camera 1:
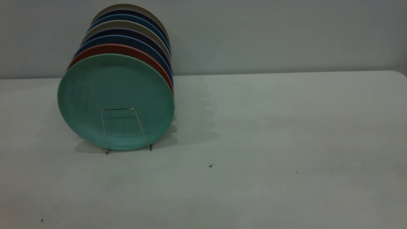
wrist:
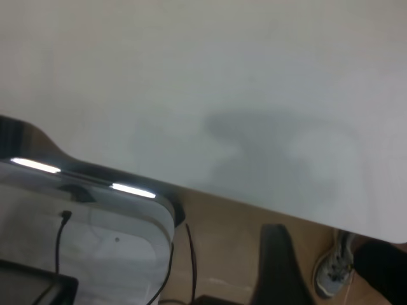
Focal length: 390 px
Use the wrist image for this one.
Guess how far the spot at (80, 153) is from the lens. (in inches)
Maybe 16.4 in.
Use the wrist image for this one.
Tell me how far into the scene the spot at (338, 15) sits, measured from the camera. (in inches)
The depth is 16.0 in.
